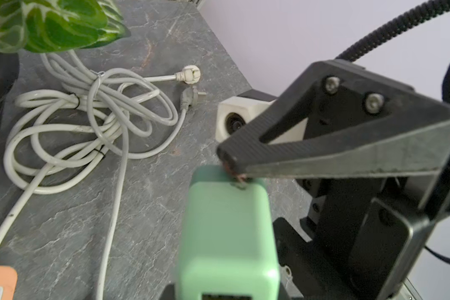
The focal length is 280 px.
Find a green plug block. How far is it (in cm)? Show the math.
Pixel: (227, 280)
Opposite edges: (178, 262), (278, 274)
Size in the image = √((278 − 178)² + (274 − 262)²) = 101 px
Real size ≈ 2.3 cm
Distance from the camera = focal length × real size / size in the image = 280 × 2.3 / 101 = 6.4 cm
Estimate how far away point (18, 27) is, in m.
0.13
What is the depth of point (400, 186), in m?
0.11
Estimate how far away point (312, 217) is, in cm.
15.8
